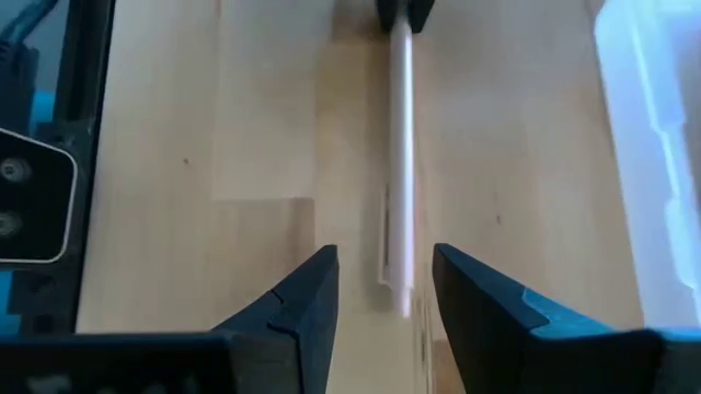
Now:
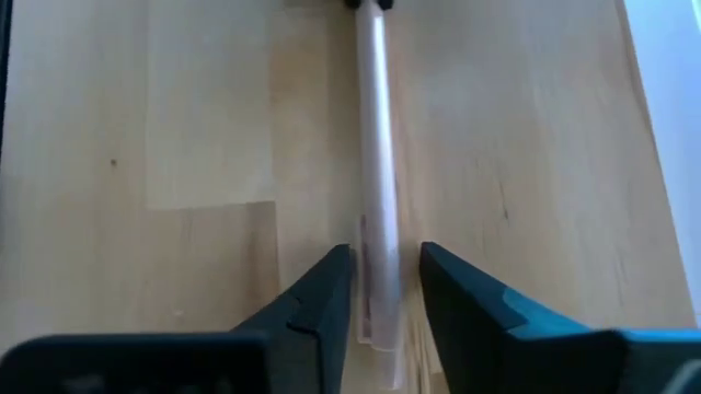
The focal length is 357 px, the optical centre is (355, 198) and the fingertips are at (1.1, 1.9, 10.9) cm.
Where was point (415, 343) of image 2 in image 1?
[421, 314]
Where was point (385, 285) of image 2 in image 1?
[402, 257]
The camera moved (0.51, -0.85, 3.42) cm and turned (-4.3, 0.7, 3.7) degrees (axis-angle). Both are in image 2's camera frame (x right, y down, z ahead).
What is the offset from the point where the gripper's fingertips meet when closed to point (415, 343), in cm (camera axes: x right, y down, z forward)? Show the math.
In image 1: (421, 314)
Lens distortion: small
Corrected for the turn = (421, 314) rotated by (4.3, -0.7, -3.7) degrees = (422, 281)
Shift in y = 281 - 343 = -62 px
Pixels from centre = 281 - 198 = 83 px
Depth = (focal length × move down - pixels from centre × move ahead) / shift = (357 × (-0.85) - 83 × 3.42) / (-62) = (-303.45 - 283.86) / (-62) = -587.31 / (-62) = 9.5 cm
Right of the camera = (x - centre x) × depth / focal length = (415 - 355) × 9.5 / 357 = 1.6 cm
Down from the camera = (y - centre y) × depth / focal length = (343 - 198) × 9.5 / 357 = 3.9 cm
Offset = (right, down, depth) - fingertips = (1.6, 3.9, 9.5) - (1.1, 1.9, 10.9) = (0.5, 2.0, -1.4) cm
Is that point where the fingertips would close? maybe
